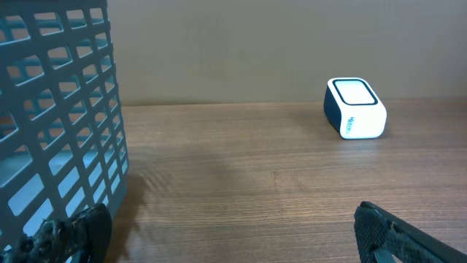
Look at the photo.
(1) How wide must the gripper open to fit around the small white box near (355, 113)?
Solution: Approx. 11.6 cm.
